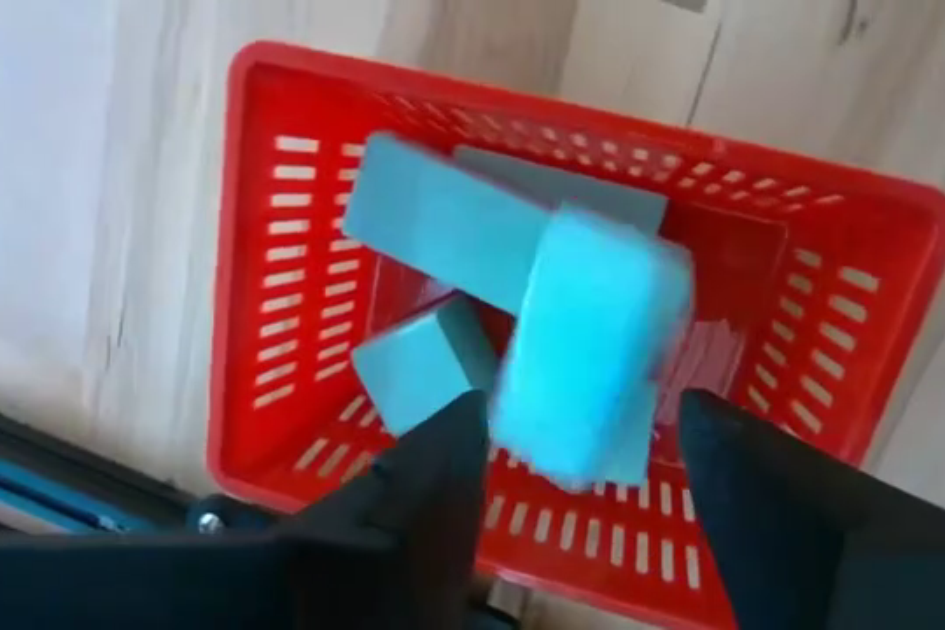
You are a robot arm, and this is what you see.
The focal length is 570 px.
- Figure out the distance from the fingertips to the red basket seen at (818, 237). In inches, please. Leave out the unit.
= 3.4
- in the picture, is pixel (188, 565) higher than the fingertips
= no
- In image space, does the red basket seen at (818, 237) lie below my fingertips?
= no
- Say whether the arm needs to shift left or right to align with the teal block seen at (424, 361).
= left
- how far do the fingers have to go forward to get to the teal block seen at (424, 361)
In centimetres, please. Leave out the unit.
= 5.0
